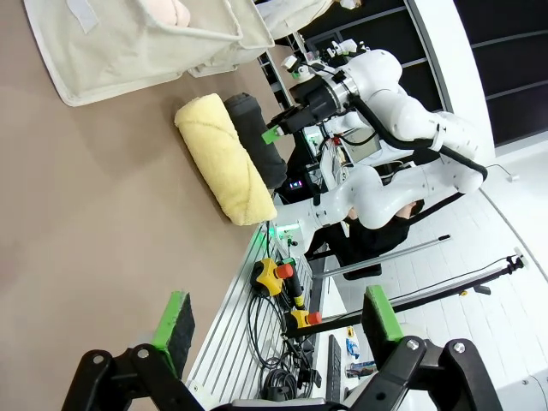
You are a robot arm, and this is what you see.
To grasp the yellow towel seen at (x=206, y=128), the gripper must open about 7.7 centimeters.
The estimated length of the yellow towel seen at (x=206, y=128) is 21.0 centimeters.
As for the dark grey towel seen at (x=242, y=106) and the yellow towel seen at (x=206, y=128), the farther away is the dark grey towel.
